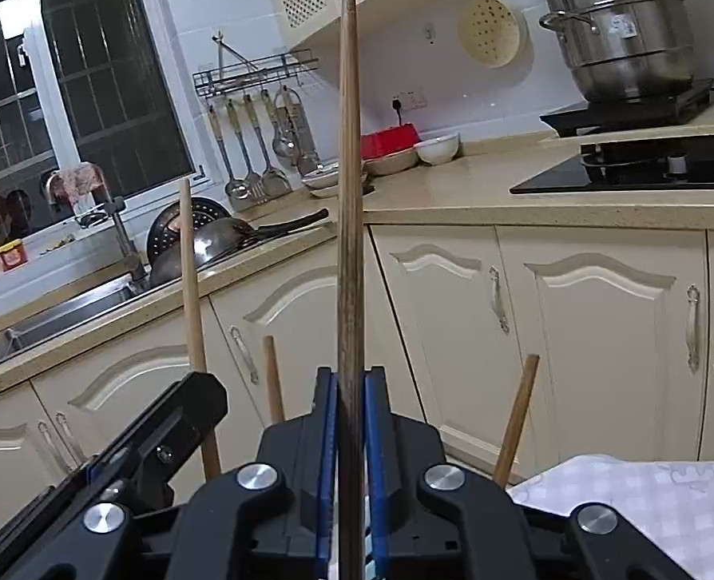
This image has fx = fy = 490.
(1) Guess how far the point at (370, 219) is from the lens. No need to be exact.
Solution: Roughly 120 centimetres
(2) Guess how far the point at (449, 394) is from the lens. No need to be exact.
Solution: Roughly 127 centimetres
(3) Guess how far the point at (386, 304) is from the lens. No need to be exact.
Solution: Roughly 128 centimetres
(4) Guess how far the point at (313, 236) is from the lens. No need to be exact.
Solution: Roughly 115 centimetres
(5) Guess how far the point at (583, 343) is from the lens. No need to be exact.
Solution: Roughly 82 centimetres
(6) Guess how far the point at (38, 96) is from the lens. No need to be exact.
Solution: Roughly 128 centimetres
